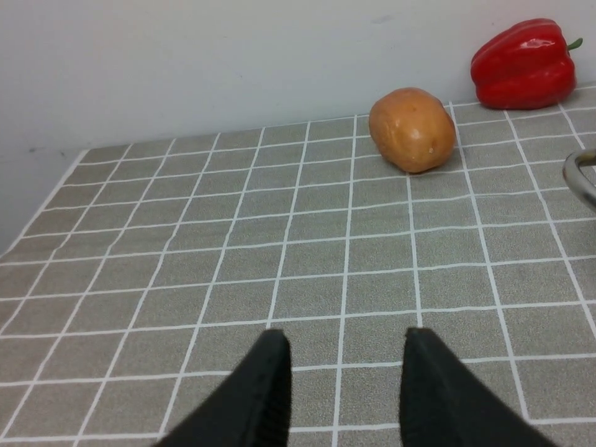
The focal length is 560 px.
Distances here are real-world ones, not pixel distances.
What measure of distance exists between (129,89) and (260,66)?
0.14 meters

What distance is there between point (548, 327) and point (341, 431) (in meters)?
0.13

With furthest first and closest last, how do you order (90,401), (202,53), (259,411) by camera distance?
(202,53)
(90,401)
(259,411)

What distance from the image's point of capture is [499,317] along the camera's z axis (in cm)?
31.7

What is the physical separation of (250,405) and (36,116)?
61.4 cm

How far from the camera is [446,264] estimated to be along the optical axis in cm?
36.4

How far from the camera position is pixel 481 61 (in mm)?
512

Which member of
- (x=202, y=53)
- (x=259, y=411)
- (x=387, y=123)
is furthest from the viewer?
(x=202, y=53)

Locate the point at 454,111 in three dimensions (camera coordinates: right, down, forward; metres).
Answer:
(0.153, -0.110, 0.541)

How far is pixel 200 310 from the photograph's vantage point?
0.38 metres

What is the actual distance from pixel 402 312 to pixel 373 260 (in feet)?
0.18

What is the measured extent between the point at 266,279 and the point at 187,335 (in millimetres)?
65

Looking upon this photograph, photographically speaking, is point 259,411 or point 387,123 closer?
point 259,411

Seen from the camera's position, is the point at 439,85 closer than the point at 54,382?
No

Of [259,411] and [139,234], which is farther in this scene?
[139,234]

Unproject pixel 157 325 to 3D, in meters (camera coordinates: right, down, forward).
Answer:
(-0.091, 0.067, 0.373)

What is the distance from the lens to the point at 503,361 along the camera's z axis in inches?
11.50

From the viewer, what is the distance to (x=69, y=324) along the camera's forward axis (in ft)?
1.29

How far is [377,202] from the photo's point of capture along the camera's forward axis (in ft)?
1.44

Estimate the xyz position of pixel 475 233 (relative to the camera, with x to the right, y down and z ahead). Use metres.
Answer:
(0.124, 0.007, 0.384)

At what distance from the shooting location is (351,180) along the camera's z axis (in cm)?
47.3

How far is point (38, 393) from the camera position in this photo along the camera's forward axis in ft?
1.13

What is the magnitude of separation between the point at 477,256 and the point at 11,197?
56.0 cm
